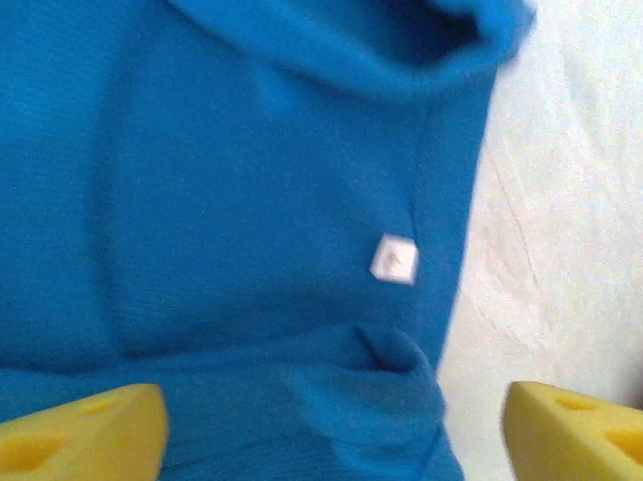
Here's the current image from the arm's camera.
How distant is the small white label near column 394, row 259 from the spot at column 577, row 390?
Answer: 0.10 meters.
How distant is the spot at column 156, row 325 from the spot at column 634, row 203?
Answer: 0.18 meters.
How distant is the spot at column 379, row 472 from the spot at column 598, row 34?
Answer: 0.17 meters.
